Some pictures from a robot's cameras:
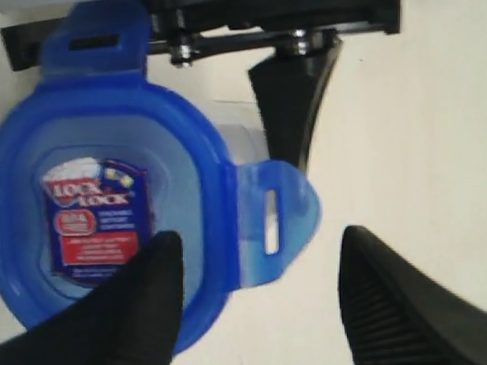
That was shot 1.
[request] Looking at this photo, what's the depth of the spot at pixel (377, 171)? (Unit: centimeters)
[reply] 38.0
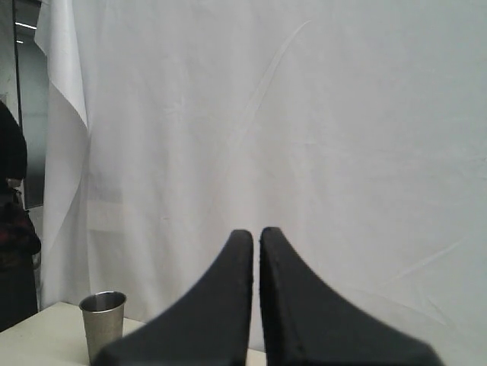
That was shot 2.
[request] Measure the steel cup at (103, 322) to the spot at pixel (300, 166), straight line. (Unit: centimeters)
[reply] 49.7
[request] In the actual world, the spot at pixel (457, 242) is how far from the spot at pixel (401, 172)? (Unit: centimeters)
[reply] 15.1
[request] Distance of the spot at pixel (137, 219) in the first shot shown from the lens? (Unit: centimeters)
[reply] 14.3
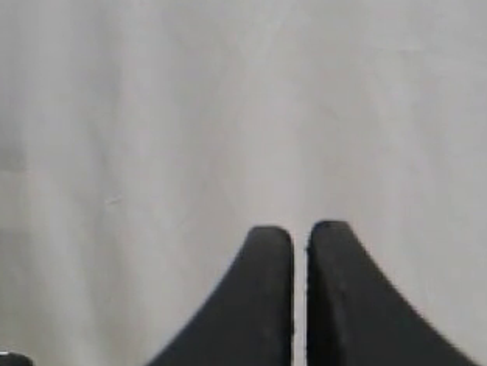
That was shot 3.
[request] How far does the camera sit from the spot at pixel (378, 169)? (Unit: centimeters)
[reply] 75.7
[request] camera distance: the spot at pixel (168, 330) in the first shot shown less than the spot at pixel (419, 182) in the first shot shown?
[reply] yes
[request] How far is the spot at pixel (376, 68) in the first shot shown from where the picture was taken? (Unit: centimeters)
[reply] 38.2
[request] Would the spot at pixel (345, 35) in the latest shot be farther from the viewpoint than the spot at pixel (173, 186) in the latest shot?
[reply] no
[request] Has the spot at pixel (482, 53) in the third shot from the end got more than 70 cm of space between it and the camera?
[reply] no
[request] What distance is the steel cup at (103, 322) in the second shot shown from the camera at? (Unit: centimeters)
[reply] 74.7
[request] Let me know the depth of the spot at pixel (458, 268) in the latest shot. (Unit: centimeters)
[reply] 74.6
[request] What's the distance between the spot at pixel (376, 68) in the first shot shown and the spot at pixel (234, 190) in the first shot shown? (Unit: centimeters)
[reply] 28.6
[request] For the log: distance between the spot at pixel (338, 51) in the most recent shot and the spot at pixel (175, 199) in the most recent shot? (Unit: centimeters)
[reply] 25.0
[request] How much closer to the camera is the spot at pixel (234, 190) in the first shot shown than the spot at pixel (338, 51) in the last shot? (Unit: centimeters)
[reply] 61.2
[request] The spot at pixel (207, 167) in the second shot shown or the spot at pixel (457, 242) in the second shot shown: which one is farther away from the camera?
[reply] spot at pixel (207, 167) in the second shot shown
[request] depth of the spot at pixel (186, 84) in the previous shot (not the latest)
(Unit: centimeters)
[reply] 82.3
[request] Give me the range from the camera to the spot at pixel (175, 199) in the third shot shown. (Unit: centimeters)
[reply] 85.8
